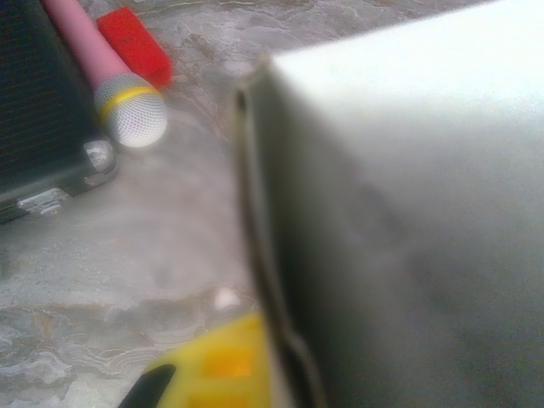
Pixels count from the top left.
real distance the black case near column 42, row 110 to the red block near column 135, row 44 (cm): 10
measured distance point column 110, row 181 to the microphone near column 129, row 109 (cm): 6
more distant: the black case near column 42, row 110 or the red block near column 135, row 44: red block
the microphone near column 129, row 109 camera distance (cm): 24
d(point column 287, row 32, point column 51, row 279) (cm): 32
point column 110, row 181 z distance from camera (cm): 26
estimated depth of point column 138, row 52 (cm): 27
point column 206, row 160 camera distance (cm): 30
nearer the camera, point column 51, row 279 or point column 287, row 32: point column 51, row 279
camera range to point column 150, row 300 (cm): 27
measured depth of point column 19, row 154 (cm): 20
